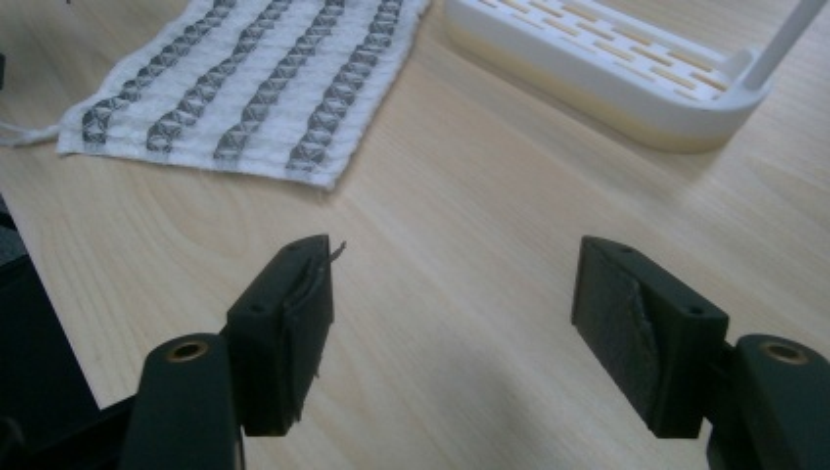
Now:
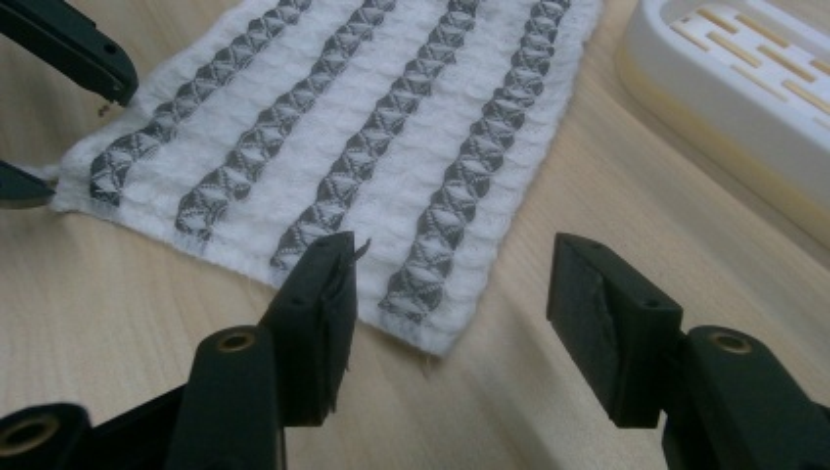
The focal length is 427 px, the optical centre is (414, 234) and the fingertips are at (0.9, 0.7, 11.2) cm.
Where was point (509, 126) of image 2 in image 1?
[368, 65]
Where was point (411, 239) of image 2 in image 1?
[304, 131]
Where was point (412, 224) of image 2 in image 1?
[304, 123]
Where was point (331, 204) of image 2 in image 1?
[251, 121]
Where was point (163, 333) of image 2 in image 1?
[145, 209]
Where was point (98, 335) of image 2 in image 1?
[102, 218]
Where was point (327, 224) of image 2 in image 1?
[249, 131]
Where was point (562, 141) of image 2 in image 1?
[405, 71]
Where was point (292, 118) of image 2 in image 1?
[221, 79]
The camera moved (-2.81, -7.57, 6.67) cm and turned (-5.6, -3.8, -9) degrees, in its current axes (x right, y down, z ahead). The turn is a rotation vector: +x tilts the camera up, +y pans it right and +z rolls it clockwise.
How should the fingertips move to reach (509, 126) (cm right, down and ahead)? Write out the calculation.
In image 1: (368, 65)
Lens distortion: small
Without the rotation = (368, 65) rotated by (5.6, 3.8, 9) degrees = (426, 12)
Parallax in y = 12 - 126 = -114 px
Pixels from centre = 12 - 234 = -222 px
Depth = (focal length * move down - pixels from centre * move ahead) / parallax = (427 * (-7.57) - (-222) * 6.67) / (-114) = (-3232.39 - (-1480.74)) / (-114) = -1751.65 / (-114) = 15.4 cm
Right of the camera = (x - centre x) * depth / focal length = (509 - 414) * 15.4 / 427 = 3.4 cm
Down from the camera = (y - centre y) * depth / focal length = (126 - 234) * 15.4 / 427 = -3.9 cm
From the fingertips = (right, down, depth) - fingertips = (3.4, -3.9, 15.4) - (0.9, 0.7, 11.2) = (2.5, -4.6, 4.2) cm
Would the fingertips close on that exact spot? no
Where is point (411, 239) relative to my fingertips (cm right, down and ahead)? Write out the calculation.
In image 1: (304, 131)
Lens distortion: small
Without the rotation = (304, 131) rotated by (5.6, 3.8, 9) degrees = (352, 73)
Parallax in y = 73 - 239 = -166 px
Pixels from centre = 73 - 234 = -161 px
Depth = (focal length * move down - pixels from centre * move ahead) / parallax = (427 * (-7.57) - (-161) * 6.67) / (-166) = (-3232.39 - (-1073.87)) / (-166) = -2158.52 / (-166) = 13.0 cm
Right of the camera = (x - centre x) * depth / focal length = (411 - 414) * 13.0 / 427 = -0.1 cm
Down from the camera = (y - centre y) * depth / focal length = (239 - 234) * 13.0 / 427 = 0.2 cm
From the fingertips = (right, down, depth) - fingertips = (-0.1, 0.2, 13.0) - (0.9, 0.7, 11.2) = (-1.0, -0.5, 1.8) cm
Would the fingertips close on that exact spot? no
